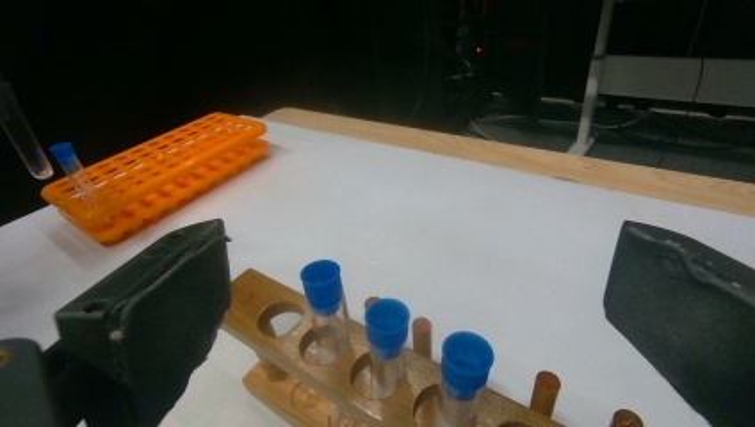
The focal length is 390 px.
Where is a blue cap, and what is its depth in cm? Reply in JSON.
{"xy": [467, 351], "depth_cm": 12.6}
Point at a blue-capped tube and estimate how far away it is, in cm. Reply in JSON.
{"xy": [387, 315], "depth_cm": 14.0}
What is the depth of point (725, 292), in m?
0.062
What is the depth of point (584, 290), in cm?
28.7
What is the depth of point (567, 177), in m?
0.445
